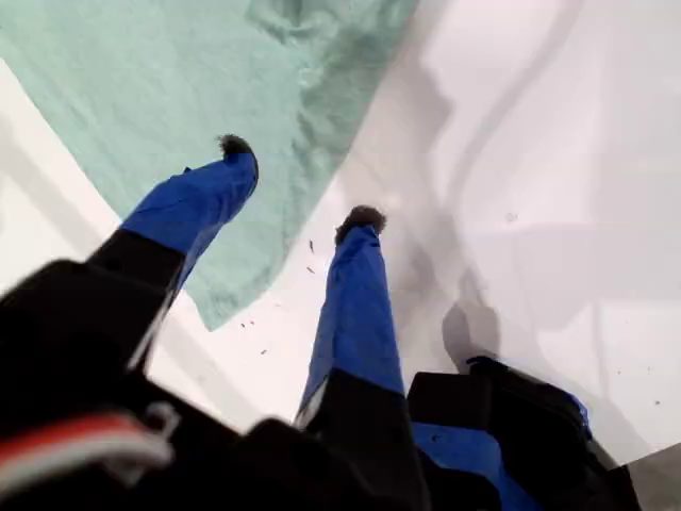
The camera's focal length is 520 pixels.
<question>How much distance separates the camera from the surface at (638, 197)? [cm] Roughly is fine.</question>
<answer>About 25 cm from the camera.</answer>
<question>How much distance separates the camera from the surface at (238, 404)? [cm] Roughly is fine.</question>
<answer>About 38 cm from the camera.</answer>
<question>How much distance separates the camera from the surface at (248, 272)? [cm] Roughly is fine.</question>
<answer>About 33 cm from the camera.</answer>
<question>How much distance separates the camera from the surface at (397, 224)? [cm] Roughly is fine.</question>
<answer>About 30 cm from the camera.</answer>
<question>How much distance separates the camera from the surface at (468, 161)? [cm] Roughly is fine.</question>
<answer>About 27 cm from the camera.</answer>
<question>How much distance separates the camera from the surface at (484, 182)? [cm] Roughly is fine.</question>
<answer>About 27 cm from the camera.</answer>
